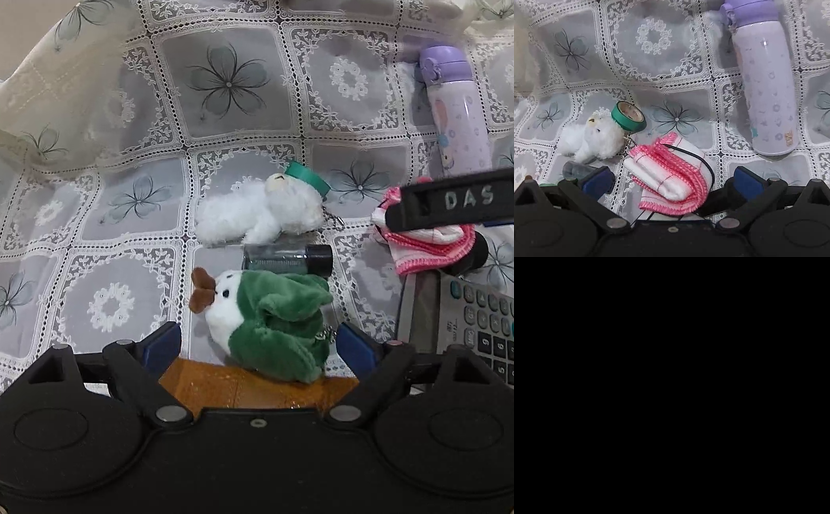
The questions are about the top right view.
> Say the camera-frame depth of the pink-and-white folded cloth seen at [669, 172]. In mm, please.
Looks like 157 mm.
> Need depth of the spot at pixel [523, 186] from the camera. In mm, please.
Maybe 69 mm.
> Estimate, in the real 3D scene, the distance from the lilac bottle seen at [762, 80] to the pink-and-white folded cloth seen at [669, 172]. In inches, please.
About 5.2 in.
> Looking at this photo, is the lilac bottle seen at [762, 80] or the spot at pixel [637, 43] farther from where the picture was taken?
The spot at pixel [637, 43] is more distant.
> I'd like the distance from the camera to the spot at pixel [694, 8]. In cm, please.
19.6 cm.
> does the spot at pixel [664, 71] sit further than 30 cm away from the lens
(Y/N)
N
